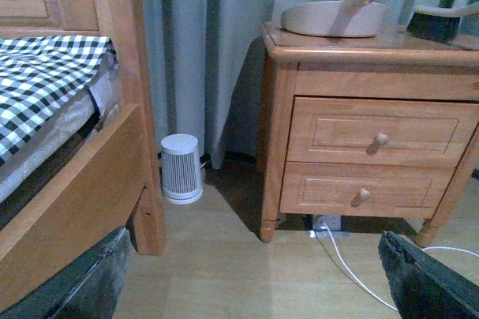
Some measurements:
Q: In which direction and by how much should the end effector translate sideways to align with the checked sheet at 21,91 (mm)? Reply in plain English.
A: To be in line with the checked sheet at 21,91, the fingertips should slide 223 mm left.
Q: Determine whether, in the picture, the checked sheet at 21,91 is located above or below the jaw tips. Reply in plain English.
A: The checked sheet at 21,91 appears above the jaw tips in the picture.
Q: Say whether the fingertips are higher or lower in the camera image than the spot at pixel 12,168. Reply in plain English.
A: In the camera image, the fingertips appear lower than the spot at pixel 12,168.
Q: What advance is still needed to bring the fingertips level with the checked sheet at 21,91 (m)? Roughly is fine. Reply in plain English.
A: Ignoring sideways offset, the checked sheet at 21,91 is ahead of the fingertips along the gripper's pointing direction by 0.25 m.
